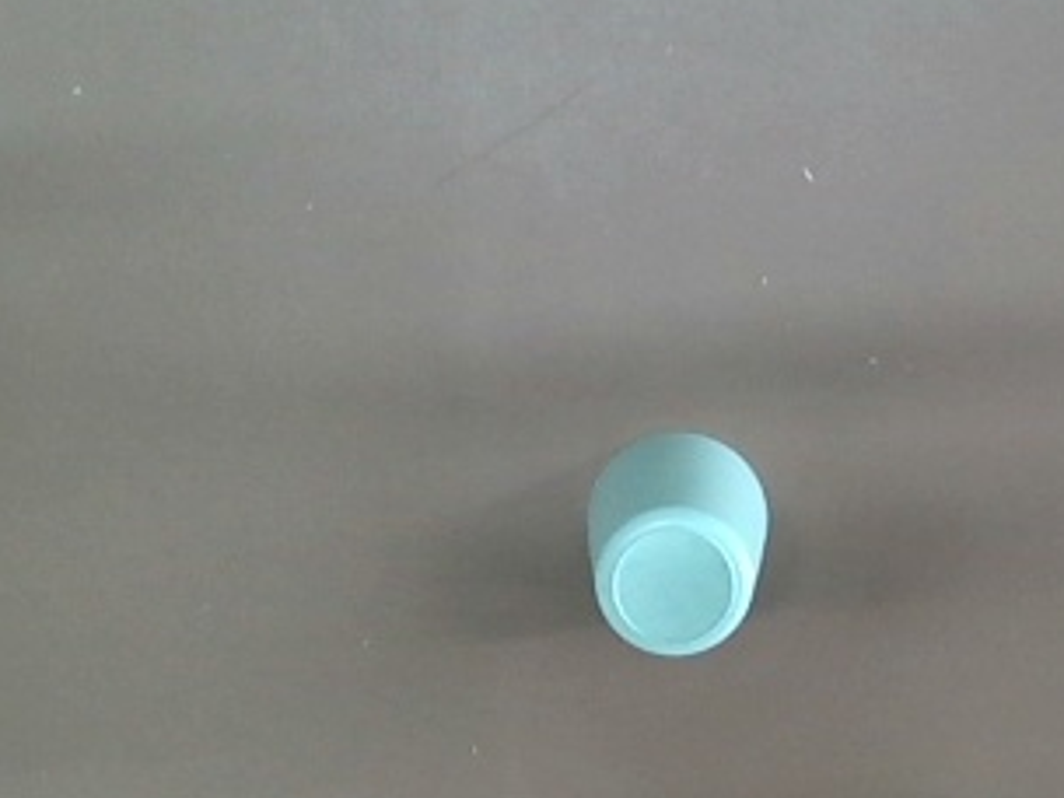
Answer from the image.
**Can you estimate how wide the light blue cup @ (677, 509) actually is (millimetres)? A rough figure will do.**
63 millimetres.

